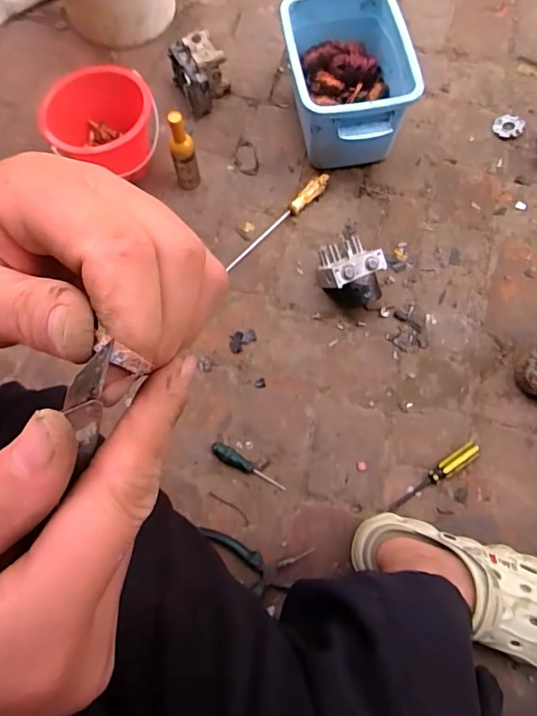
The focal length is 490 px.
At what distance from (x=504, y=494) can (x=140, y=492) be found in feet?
2.271

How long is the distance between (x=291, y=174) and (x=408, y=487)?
581 mm

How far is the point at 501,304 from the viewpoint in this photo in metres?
0.796

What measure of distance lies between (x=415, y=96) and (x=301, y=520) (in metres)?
0.657

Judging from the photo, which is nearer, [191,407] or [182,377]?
[182,377]

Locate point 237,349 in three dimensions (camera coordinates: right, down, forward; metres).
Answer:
(-0.050, -0.014, 0.793)

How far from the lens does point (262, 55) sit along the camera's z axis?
100.4 centimetres

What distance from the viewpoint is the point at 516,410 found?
740 millimetres

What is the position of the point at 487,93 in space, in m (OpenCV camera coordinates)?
(0.421, -0.510, 0.948)

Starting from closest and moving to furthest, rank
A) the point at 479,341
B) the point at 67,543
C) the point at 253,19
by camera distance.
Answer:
the point at 67,543 → the point at 479,341 → the point at 253,19

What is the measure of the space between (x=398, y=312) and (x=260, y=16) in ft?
2.379

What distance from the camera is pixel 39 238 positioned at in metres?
0.136

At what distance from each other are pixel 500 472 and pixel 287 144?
2.225 feet

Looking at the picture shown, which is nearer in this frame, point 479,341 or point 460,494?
point 460,494

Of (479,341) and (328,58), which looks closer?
(479,341)

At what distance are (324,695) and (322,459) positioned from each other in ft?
1.623

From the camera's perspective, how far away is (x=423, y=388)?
0.766m

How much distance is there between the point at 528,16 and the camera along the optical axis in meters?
1.005

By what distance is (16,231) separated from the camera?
0.460 ft

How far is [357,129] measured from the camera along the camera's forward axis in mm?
779

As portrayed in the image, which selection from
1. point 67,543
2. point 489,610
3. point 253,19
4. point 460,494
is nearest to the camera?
point 67,543

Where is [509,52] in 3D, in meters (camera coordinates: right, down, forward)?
(0.477, -0.607, 0.975)

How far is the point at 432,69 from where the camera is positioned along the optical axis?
97.4 centimetres
